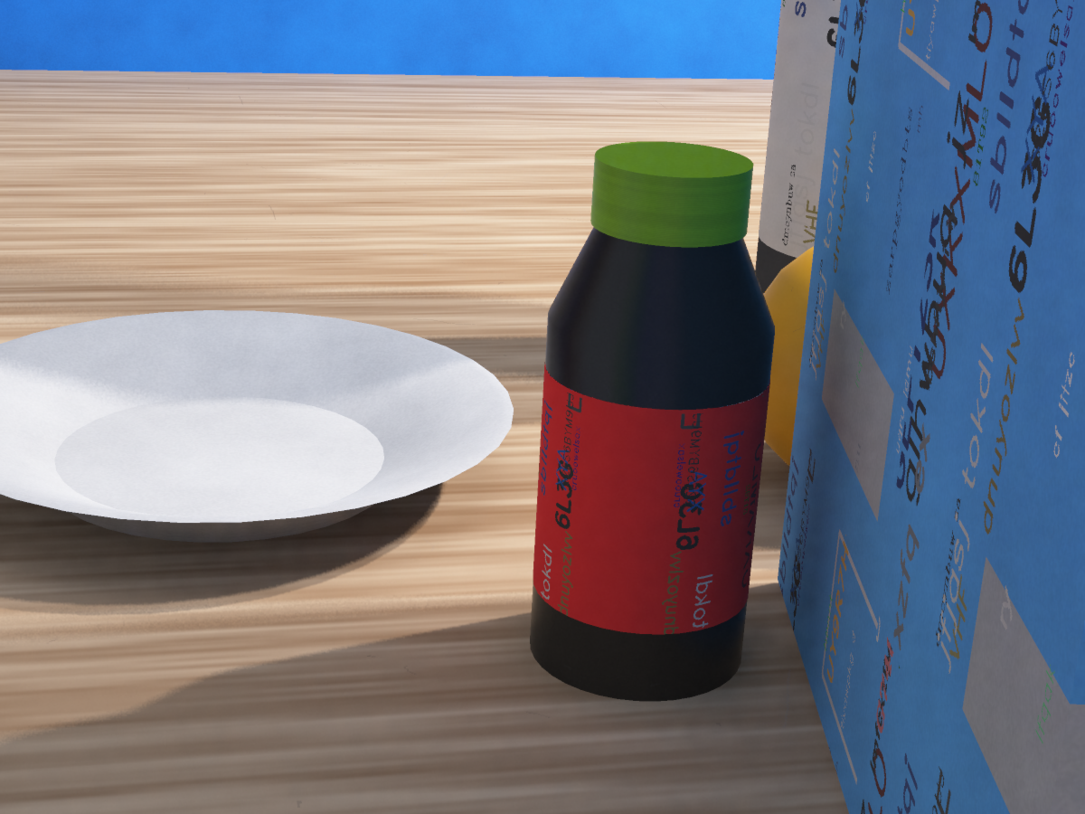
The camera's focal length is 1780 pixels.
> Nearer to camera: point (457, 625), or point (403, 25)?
Point (457, 625).
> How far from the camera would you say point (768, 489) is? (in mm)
455 millimetres.
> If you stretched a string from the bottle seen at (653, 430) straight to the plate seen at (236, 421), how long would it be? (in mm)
171 millimetres.
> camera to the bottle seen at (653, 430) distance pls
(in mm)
331 millimetres.
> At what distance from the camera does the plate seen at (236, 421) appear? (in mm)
469 millimetres.
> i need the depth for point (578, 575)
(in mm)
347 millimetres.
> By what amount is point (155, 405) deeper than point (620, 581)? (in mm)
134 millimetres.
